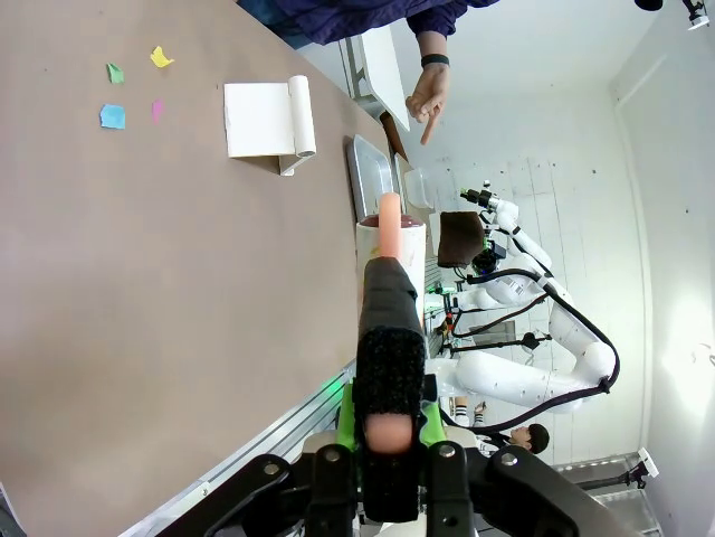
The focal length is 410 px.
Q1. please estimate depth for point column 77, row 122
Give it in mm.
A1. Approximately 283 millimetres.

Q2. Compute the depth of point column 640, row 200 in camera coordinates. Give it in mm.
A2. The camera is 2952 millimetres from point column 640, row 200.

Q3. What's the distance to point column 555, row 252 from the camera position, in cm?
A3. Looks like 340.0 centimetres.

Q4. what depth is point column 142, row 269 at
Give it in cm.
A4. Its depth is about 35.0 centimetres.

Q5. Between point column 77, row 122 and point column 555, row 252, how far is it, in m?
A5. They're about 3.780 metres apart.

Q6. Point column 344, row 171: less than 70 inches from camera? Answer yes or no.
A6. yes

